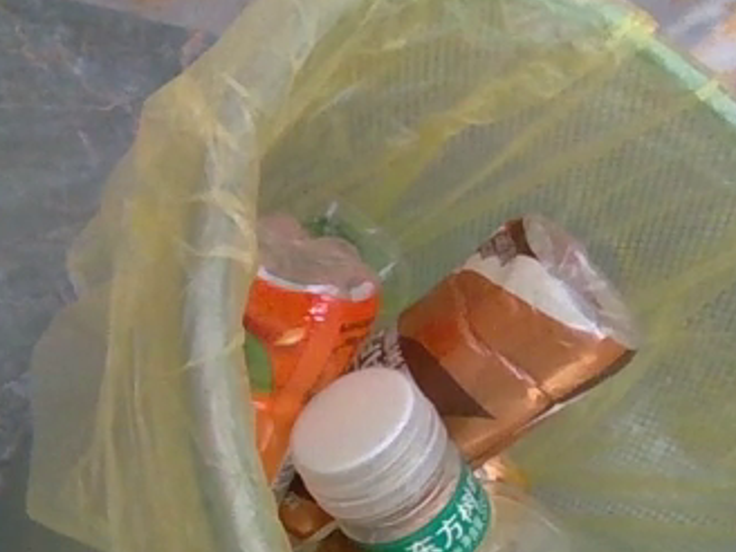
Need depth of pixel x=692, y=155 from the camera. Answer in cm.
31.1cm
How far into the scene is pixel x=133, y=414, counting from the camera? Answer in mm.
157mm
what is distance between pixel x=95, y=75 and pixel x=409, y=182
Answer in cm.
26.0cm
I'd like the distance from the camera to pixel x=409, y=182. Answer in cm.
33.8cm
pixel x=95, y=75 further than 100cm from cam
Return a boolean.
False
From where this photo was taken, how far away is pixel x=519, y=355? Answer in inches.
10.3in
